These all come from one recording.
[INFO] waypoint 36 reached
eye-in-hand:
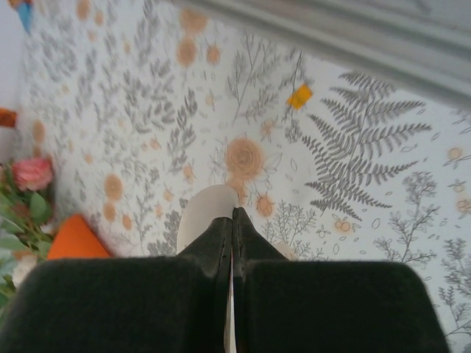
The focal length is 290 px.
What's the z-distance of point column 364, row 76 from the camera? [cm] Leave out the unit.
25.0
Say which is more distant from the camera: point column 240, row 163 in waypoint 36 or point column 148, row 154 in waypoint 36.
point column 148, row 154 in waypoint 36
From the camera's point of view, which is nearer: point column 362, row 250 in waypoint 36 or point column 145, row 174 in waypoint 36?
point column 362, row 250 in waypoint 36
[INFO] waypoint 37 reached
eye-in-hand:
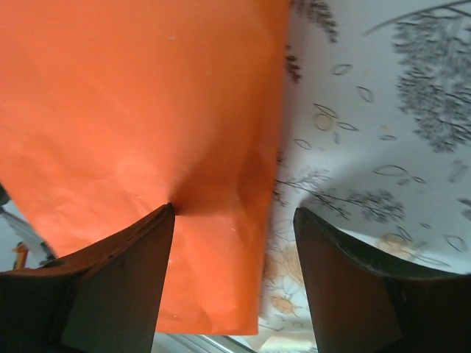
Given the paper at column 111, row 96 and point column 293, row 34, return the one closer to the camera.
point column 293, row 34
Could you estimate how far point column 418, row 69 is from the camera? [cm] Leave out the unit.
8.9
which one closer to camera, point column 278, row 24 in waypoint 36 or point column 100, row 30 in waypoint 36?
point column 278, row 24 in waypoint 36
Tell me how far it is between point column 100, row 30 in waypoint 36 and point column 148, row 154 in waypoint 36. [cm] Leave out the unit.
18.8
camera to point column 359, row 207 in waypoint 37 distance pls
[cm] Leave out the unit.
12.8
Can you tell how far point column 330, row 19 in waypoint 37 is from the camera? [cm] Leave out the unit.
9.6
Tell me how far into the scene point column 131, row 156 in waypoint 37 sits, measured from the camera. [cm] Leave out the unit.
14.8
